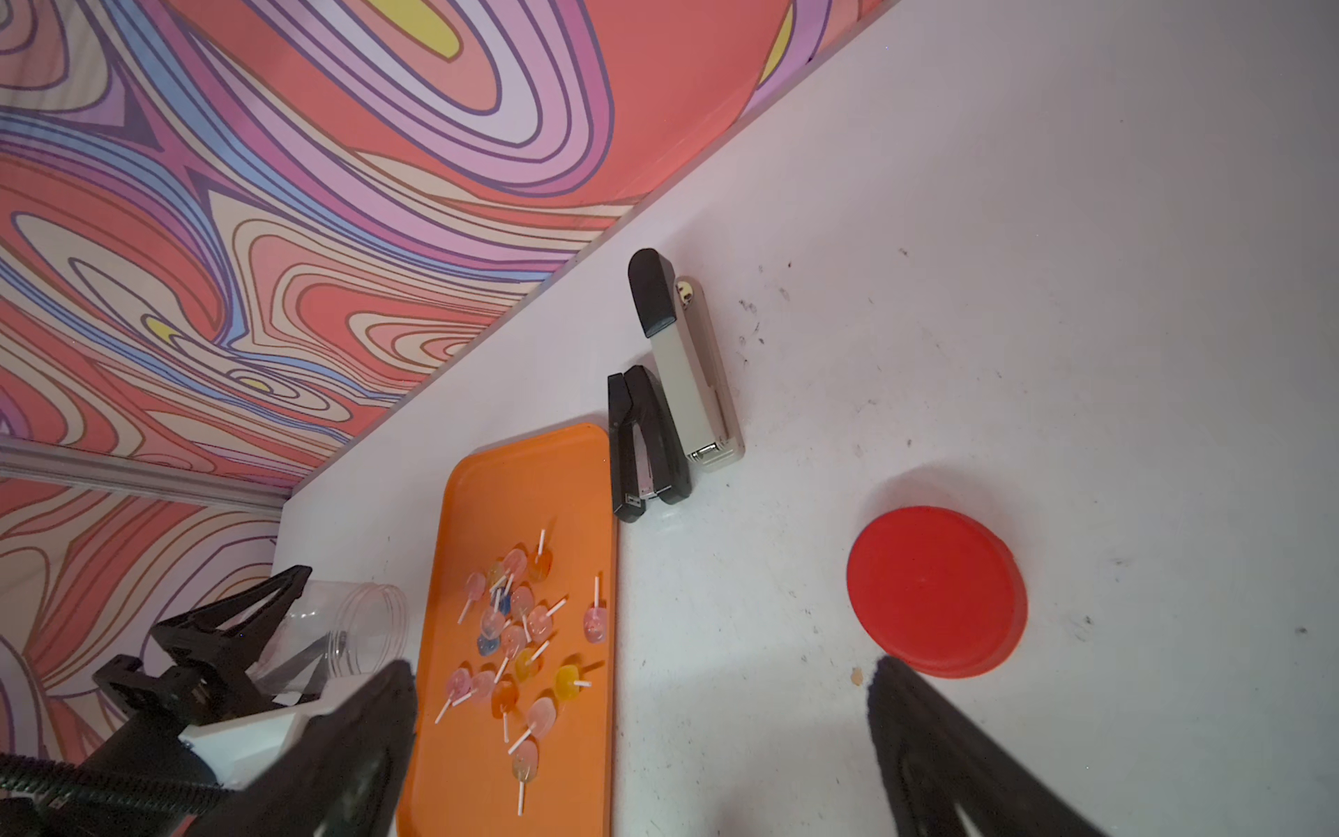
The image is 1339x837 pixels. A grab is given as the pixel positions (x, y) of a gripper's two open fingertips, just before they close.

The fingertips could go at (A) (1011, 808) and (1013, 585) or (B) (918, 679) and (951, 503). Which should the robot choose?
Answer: B

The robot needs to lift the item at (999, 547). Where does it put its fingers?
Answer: [[891, 675], [979, 502]]

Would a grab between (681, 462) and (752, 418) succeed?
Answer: No

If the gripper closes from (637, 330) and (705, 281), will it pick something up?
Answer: Yes

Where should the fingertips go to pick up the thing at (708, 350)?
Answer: [[646, 382], [727, 329]]

